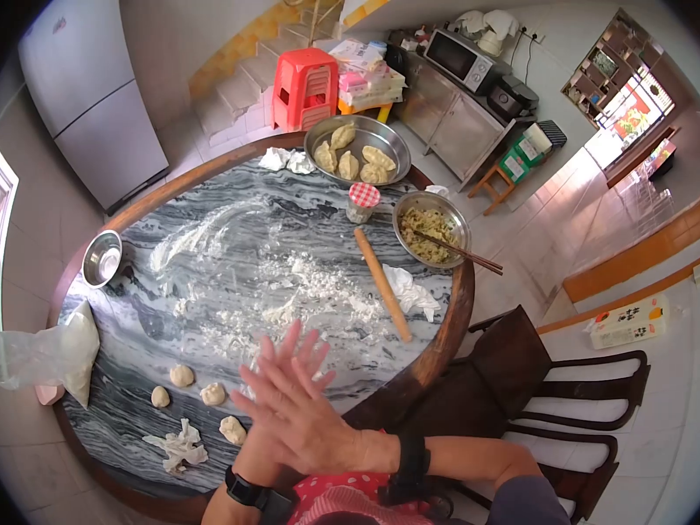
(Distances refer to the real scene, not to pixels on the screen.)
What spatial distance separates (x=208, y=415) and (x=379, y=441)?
37.7 cm

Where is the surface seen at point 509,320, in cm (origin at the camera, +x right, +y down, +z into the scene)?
(72.2, 25.3, 104.5)

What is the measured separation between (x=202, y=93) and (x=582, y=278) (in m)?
3.47

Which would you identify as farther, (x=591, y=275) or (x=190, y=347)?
(x=591, y=275)

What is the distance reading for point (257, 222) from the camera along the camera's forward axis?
617 mm

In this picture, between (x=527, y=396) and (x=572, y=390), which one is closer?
(x=572, y=390)

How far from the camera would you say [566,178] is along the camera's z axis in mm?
2595

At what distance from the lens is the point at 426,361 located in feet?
1.82

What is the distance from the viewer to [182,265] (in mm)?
538

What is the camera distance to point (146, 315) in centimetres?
48.3

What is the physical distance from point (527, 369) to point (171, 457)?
1326 mm

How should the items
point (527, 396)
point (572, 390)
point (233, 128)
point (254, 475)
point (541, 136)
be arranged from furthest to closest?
point (233, 128) > point (541, 136) > point (527, 396) > point (572, 390) > point (254, 475)

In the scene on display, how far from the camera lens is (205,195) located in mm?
623

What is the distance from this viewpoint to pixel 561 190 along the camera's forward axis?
252.9 cm

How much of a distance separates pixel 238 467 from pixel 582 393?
111.2cm

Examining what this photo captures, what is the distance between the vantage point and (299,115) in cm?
155.2

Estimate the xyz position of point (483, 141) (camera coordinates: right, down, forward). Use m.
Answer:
(0.863, -0.805, 1.485)

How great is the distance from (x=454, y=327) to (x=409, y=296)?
0.14 meters

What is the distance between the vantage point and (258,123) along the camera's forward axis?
179.6 centimetres

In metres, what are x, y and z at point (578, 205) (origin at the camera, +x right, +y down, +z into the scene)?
(3.082, -0.833, 2.625)

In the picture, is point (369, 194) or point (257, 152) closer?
point (369, 194)

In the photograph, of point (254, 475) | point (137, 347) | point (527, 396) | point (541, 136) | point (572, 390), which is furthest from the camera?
point (541, 136)

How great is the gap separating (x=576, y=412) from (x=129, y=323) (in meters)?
1.39
